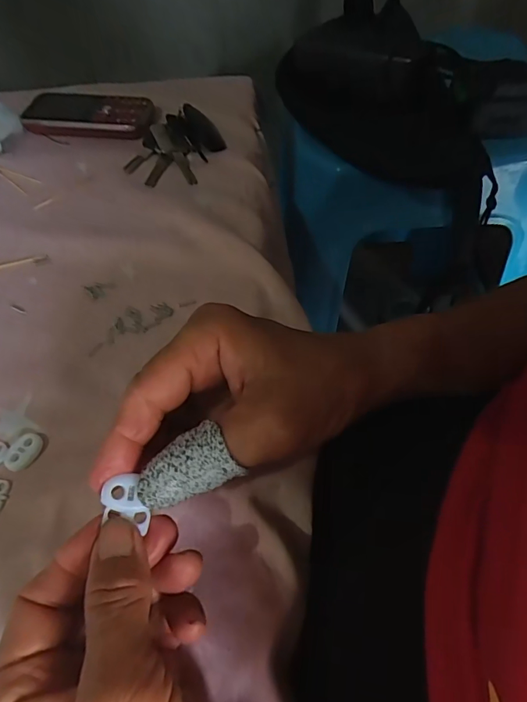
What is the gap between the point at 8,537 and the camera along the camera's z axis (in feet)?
0.774

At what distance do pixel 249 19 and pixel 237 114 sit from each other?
0.968 feet

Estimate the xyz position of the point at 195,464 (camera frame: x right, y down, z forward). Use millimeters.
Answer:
(-26, 44, 179)

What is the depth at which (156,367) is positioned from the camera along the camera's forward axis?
0.193 metres

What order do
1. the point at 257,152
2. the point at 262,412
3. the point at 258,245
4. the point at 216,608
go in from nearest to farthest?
the point at 262,412
the point at 216,608
the point at 258,245
the point at 257,152

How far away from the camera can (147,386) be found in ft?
0.625

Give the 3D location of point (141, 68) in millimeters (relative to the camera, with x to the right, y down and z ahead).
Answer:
(-181, -418, 682)

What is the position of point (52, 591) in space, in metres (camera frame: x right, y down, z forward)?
(-0.080, 0.091, 0.174)

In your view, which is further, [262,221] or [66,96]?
[66,96]

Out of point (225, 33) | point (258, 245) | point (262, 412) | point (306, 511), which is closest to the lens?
point (262, 412)

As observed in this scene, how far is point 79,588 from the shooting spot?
178 mm

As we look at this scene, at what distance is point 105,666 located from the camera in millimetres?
142

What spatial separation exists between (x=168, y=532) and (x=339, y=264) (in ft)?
1.230

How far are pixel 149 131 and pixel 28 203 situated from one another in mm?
123

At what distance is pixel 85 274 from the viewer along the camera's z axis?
0.334 meters

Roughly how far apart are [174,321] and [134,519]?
0.501 feet

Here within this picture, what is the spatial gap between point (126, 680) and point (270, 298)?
23.5 cm

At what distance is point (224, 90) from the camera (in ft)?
1.511

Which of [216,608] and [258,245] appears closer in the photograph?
[216,608]

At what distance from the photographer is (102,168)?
40.6 centimetres

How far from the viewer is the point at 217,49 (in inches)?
26.13

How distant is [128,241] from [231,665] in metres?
0.278
